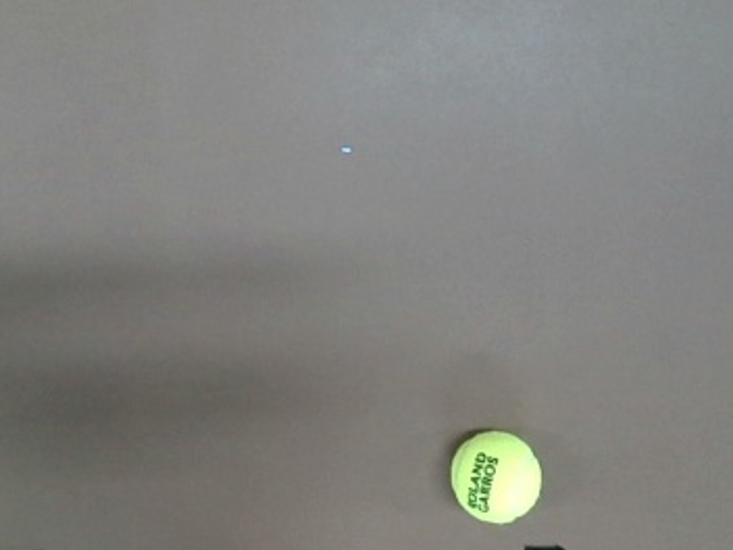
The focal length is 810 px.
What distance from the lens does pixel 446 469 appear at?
660 mm

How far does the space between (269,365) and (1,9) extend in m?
0.337

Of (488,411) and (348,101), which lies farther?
(488,411)

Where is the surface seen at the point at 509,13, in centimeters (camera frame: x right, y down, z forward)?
(10.5, -19.3, 59.7)

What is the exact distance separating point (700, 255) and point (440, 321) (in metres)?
0.208

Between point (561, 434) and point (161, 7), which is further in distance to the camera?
point (561, 434)

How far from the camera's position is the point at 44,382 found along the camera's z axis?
0.639 metres

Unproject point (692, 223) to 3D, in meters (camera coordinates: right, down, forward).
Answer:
(0.251, -0.039, 0.628)

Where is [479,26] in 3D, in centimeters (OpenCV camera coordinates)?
(8.4, -18.5, 59.8)

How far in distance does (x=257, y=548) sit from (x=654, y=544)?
0.331 m

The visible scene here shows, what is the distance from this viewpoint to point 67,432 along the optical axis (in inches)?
25.46

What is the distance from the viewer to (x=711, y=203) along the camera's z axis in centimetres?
62.6

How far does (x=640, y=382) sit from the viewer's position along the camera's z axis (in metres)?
0.650

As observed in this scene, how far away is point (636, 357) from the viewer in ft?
2.121

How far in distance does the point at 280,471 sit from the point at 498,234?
26.0cm

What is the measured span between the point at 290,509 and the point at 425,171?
296 mm

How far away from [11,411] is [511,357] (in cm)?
40.4

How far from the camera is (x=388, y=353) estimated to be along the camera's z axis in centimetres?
64.1

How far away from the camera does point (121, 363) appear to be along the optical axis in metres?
0.637

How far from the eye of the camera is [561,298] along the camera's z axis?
636mm

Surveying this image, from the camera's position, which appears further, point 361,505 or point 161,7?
point 361,505
